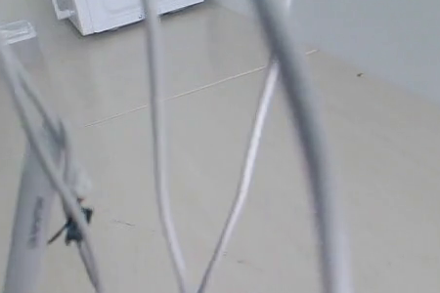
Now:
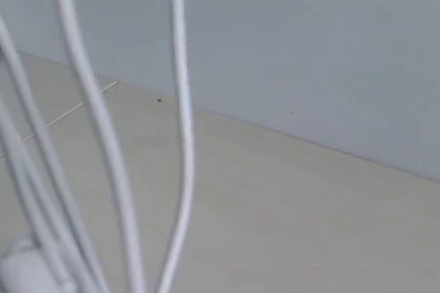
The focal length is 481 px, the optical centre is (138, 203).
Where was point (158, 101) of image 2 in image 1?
[358, 75]
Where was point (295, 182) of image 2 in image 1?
out of view
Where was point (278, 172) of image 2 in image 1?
out of view
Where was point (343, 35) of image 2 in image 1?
out of view
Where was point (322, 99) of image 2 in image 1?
out of view
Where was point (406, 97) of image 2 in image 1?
out of view
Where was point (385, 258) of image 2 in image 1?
out of view
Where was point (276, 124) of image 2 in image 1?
out of view
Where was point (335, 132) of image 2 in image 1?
out of view
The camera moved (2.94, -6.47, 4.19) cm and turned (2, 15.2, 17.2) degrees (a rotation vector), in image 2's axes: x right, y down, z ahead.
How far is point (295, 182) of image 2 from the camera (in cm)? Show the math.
Match in image 1: out of view, so can't triangulate
Depth by eye ≈ 53.0 cm
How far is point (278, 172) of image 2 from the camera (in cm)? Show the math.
Match in image 1: out of view, so can't triangulate
Depth by eye ≈ 55.0 cm
